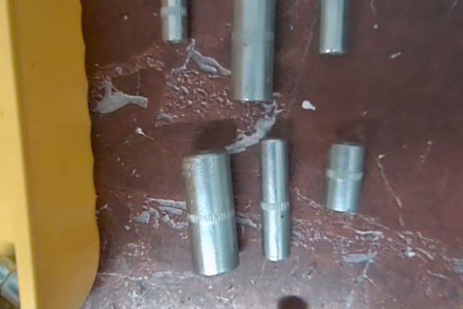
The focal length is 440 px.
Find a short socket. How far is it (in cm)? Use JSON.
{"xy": [346, 160], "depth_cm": 16.8}
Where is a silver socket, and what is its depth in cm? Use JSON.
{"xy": [208, 168], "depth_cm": 17.4}
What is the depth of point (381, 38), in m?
0.172
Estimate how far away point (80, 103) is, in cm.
18.6
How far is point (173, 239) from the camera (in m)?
0.201
